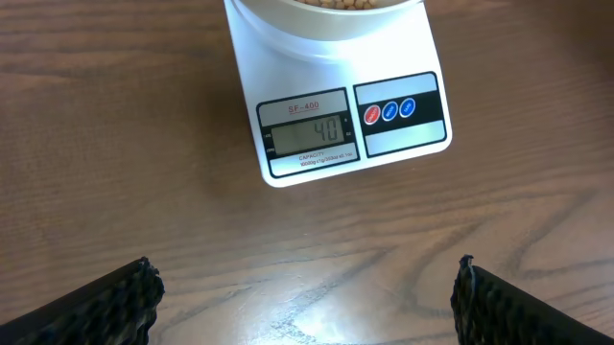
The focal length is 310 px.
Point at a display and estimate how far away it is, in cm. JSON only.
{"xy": [314, 133], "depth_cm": 22.6}
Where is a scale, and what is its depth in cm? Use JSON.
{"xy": [346, 102], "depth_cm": 22.9}
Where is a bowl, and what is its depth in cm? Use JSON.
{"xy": [317, 23], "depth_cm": 16.4}
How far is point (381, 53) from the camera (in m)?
0.234
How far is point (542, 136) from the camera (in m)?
0.269
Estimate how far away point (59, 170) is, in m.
0.222
